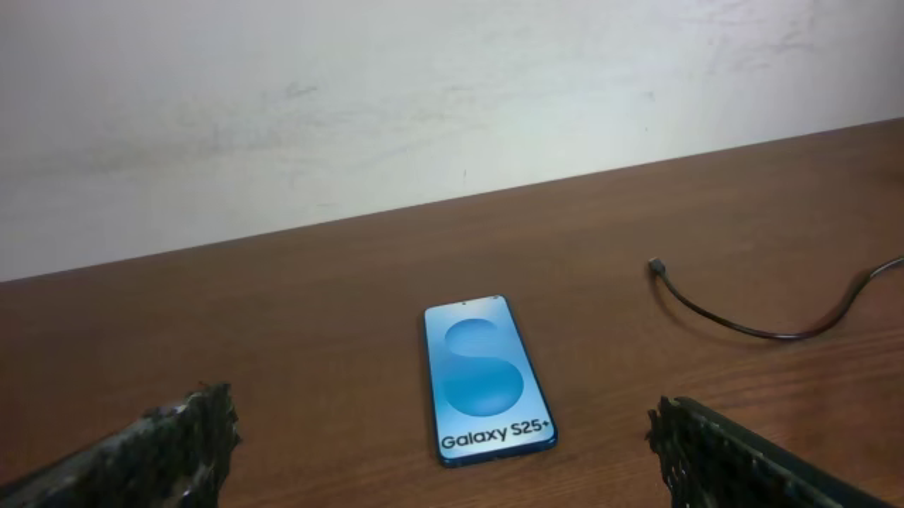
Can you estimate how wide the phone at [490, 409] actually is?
The span of the phone at [490, 409] from edge to edge is 0.072 meters.

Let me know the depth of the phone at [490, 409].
From the lens, the phone at [490, 409] is about 0.303 meters away.

